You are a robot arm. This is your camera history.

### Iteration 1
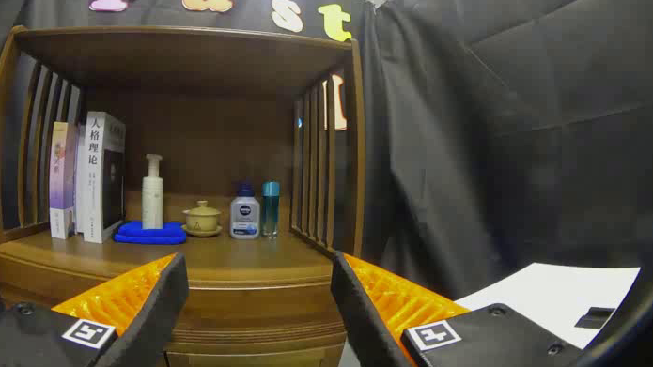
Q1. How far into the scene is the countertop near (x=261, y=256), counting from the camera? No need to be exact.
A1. 51 centimeters

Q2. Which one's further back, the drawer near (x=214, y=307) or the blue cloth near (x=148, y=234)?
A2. the blue cloth

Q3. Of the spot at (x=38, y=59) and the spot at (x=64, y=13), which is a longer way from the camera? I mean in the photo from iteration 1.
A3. the spot at (x=64, y=13)


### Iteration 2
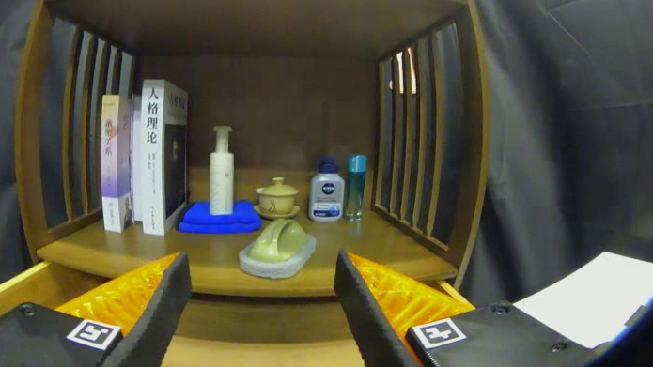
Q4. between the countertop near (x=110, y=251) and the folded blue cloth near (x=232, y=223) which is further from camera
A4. the folded blue cloth

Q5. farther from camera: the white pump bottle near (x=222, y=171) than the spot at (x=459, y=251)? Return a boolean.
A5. true

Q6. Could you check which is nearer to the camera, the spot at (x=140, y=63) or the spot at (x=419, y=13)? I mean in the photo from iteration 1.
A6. the spot at (x=140, y=63)

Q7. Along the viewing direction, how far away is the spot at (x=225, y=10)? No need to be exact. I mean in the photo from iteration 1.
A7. 120 centimeters

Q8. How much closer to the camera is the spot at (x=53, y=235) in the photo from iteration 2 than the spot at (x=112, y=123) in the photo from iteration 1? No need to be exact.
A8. 17 centimeters

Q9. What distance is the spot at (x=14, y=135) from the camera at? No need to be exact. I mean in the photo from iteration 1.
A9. 57 centimeters

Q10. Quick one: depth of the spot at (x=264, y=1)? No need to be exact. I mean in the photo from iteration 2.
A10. 31 centimeters

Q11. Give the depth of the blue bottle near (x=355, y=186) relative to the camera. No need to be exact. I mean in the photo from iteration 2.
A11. 57 centimeters

